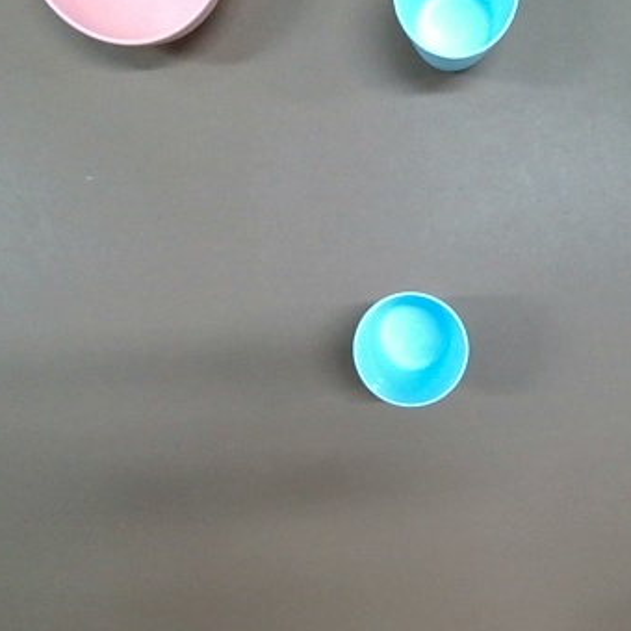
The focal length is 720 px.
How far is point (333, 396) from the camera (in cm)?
56.9
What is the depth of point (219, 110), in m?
0.522
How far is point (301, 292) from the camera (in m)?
0.551
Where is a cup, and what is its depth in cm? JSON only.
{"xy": [453, 10], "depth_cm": 50.2}
